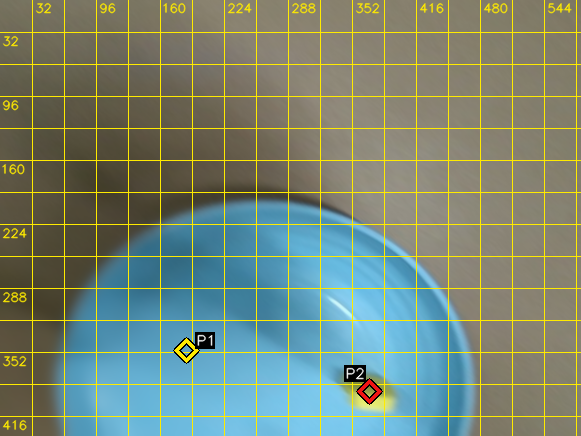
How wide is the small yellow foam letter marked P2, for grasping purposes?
about 1.0 inches

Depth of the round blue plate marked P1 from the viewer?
about 9.1 inches

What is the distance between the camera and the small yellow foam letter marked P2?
about 8.7 inches

